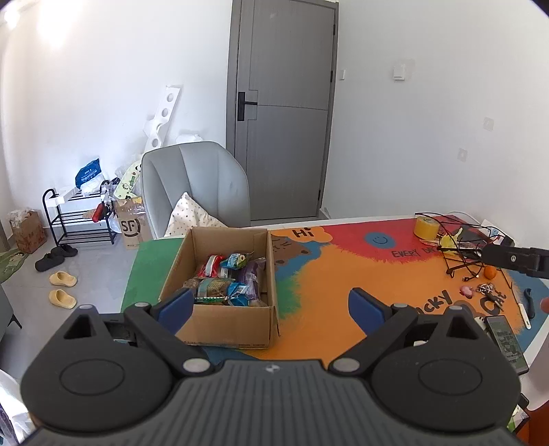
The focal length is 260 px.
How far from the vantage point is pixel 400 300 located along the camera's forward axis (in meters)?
0.46

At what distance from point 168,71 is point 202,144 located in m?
1.03

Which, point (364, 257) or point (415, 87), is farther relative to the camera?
point (415, 87)

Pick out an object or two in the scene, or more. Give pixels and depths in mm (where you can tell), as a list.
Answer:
- grey chair (196, 192): 1004 mm
- phone (506, 340)
- open cardboard box (226, 323): 312 mm
- colourful table mat (329, 281): 503 mm
- shoe rack (80, 218): 1731 mm

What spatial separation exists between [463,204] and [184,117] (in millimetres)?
1834

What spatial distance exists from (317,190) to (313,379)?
2288 millimetres

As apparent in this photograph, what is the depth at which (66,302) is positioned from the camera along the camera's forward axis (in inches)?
46.14

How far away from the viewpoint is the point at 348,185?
72.87 inches

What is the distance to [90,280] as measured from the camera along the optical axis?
4.628ft

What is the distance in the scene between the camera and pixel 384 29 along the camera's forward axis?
1083mm

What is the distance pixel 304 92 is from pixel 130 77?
1.36 m

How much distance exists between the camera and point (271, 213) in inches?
89.24

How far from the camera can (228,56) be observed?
154.1 centimetres

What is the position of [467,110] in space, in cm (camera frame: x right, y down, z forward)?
(82.3, -50.0, 74.2)

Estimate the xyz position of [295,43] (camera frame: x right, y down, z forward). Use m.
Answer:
(0.186, -1.445, 1.591)

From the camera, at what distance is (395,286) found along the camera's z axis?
0.49 metres

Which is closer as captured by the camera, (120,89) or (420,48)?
(420,48)

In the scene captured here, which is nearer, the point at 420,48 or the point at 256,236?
the point at 256,236
